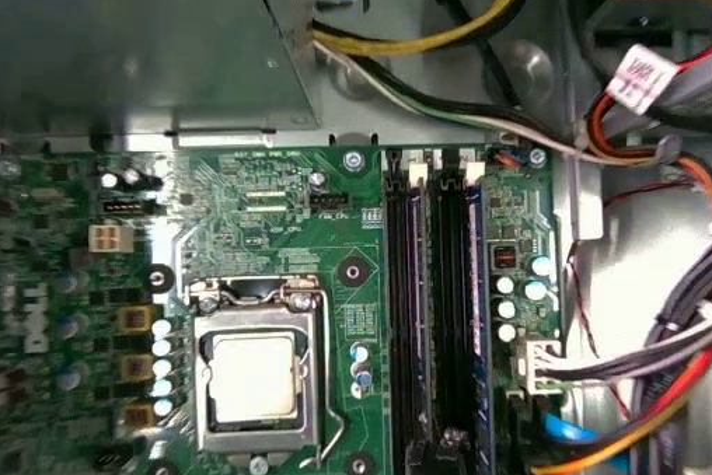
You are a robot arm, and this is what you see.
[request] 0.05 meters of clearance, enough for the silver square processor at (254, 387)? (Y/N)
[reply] Y.
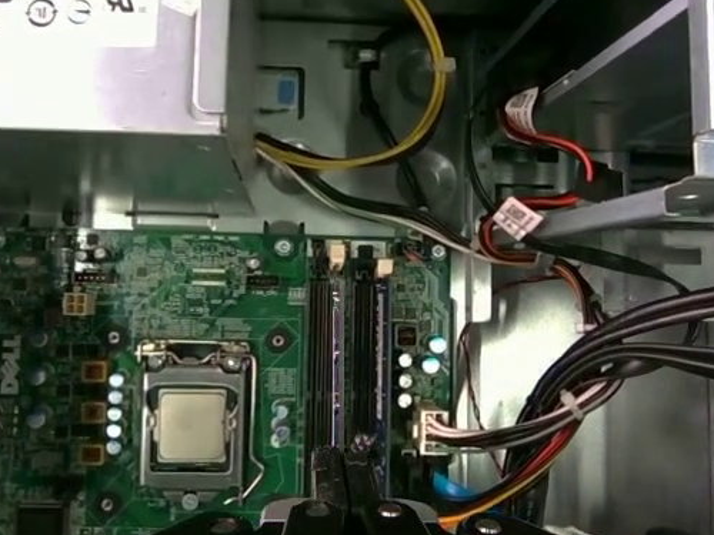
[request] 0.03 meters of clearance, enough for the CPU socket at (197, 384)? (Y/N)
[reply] N.
